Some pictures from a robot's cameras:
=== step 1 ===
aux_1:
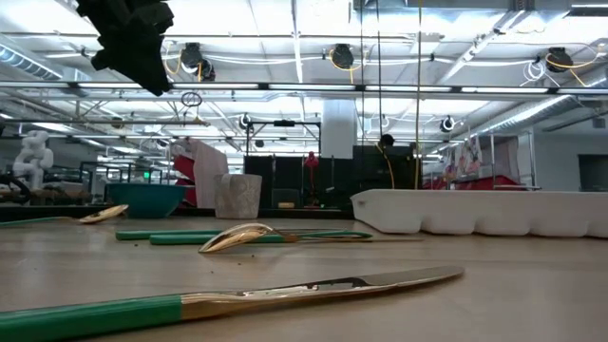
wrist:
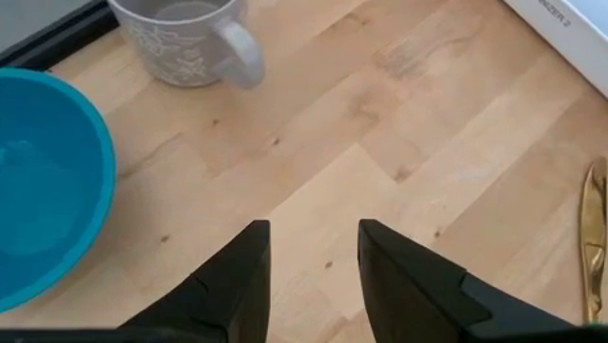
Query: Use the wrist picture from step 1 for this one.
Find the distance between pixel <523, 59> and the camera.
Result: 39.0 cm
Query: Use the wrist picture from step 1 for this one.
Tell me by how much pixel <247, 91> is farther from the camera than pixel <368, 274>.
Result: 25.0 cm
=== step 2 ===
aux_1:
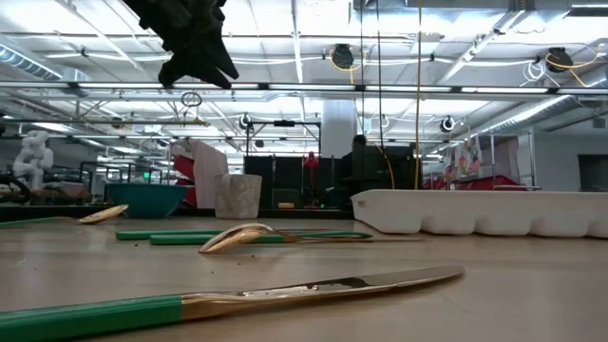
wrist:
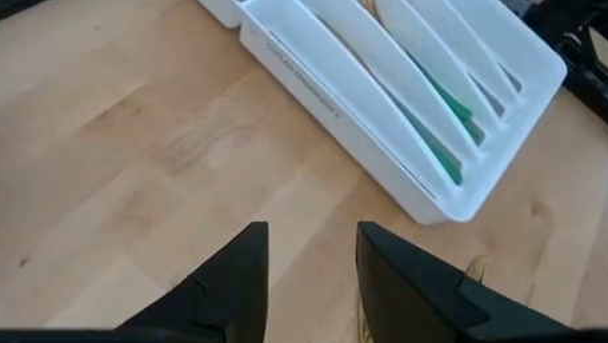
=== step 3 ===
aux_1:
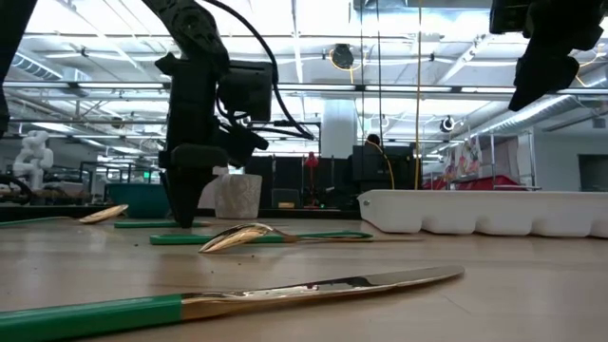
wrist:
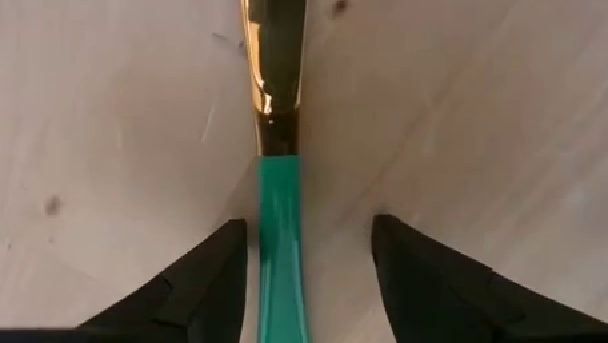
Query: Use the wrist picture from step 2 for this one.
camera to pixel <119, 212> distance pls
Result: 30.0 cm
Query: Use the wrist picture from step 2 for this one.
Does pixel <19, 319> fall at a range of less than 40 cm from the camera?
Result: yes
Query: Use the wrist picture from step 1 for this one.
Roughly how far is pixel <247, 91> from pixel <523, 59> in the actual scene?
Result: 24.5 cm
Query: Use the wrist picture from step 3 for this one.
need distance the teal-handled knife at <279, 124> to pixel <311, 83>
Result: 1.0 cm
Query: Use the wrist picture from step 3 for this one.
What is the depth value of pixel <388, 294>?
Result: 9.4 cm
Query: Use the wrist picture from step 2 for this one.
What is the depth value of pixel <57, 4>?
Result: 34.9 cm
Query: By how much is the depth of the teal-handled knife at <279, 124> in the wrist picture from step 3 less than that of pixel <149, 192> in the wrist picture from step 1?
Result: 23.4 cm
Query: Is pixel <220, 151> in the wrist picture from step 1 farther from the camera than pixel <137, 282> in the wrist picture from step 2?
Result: yes
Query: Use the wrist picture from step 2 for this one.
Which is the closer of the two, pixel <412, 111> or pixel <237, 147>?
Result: pixel <237, 147>
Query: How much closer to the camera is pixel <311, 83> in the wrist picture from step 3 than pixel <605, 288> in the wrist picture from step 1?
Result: 25.1 cm
